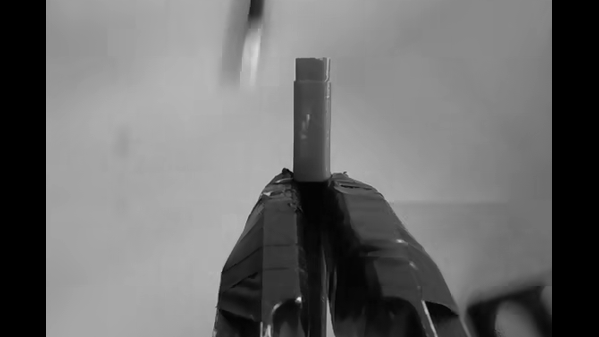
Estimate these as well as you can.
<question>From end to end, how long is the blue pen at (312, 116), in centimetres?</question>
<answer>Approximately 3.2 centimeters.</answer>
